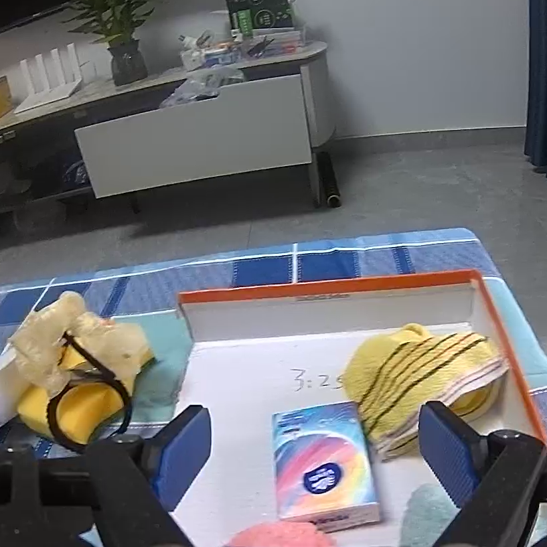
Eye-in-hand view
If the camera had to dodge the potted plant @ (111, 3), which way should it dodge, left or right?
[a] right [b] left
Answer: a
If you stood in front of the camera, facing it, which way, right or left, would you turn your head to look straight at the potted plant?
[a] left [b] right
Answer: b
